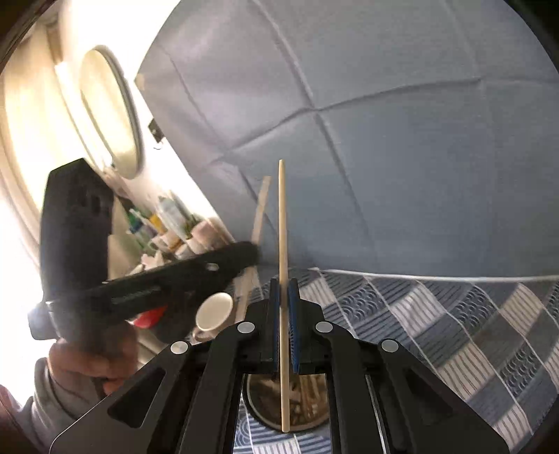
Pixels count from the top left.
Question: At what distance from the camera does the spot at pixel (x=204, y=177) appear? No need to be exact. Use a full sentence.
Answer: The picture puts the spot at pixel (x=204, y=177) at a depth of 19 in.

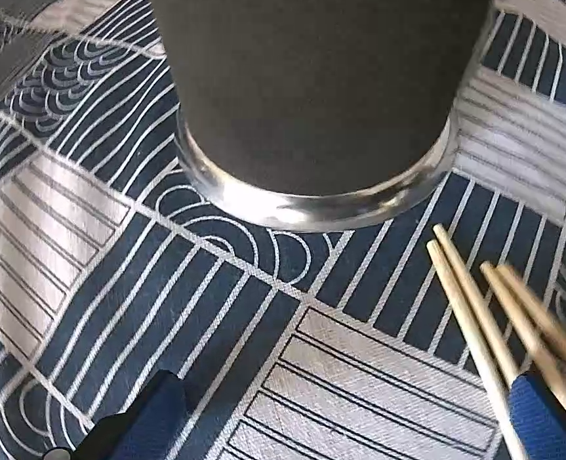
Question: At what distance from the camera does the spot at pixel (x=370, y=140) appear? No need to be exact. Use a full sentence.
Answer: The picture puts the spot at pixel (x=370, y=140) at a depth of 4 in.

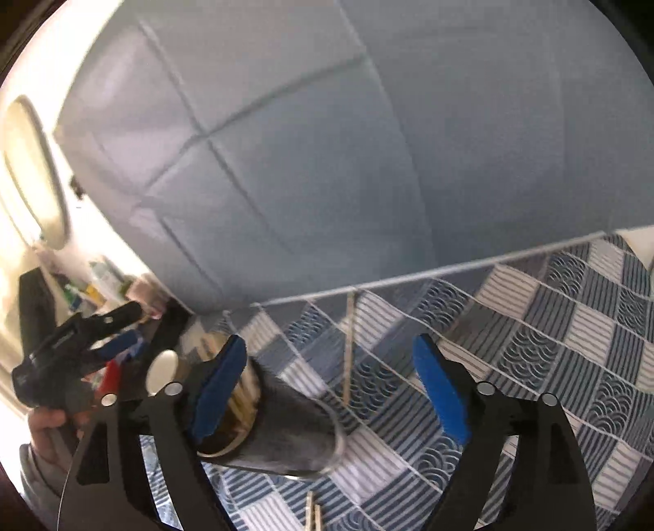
Question: At what distance from the camera does the spot at pixel (x=154, y=316) appear? No need to be exact. Use a full sentence.
Answer: The picture puts the spot at pixel (x=154, y=316) at a depth of 21 in.

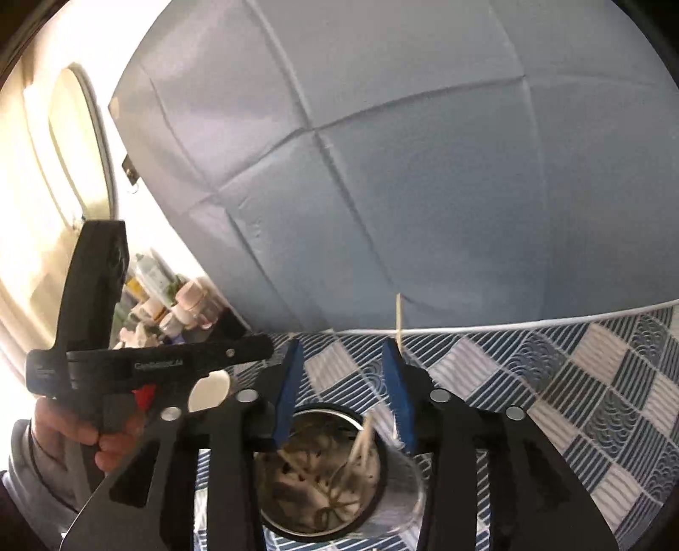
Question: At what distance from the camera does the spot at pixel (x=171, y=226) appear? No need to be exact. Use a full sentence.
Answer: The picture puts the spot at pixel (x=171, y=226) at a depth of 17 in.

